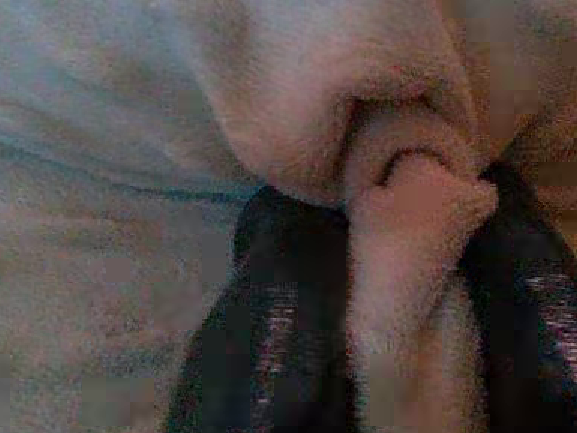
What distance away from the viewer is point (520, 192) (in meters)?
0.08

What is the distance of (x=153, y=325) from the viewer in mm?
89

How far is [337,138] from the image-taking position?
67 millimetres

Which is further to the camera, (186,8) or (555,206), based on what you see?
(555,206)

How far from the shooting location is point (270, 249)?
0.07 metres

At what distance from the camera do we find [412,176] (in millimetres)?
67

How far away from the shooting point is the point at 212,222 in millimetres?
97

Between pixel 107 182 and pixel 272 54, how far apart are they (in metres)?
0.04

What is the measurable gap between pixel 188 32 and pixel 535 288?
47 millimetres

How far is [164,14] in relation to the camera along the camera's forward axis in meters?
0.07

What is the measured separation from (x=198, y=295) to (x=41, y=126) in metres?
0.03

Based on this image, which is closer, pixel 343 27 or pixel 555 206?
pixel 343 27

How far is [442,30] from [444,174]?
0.054 ft

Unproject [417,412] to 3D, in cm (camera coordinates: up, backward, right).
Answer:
(-1.9, -6.2, 1.3)

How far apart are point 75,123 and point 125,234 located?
18 mm

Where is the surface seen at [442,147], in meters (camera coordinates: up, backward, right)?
(0.008, -0.068, 0.018)

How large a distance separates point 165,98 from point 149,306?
3.0cm

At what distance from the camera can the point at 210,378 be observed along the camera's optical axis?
0.06m

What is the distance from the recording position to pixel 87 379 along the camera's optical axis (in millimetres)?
84

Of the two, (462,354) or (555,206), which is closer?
(462,354)

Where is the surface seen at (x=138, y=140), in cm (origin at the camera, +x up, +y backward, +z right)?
(1.1, -8.8, -2.1)
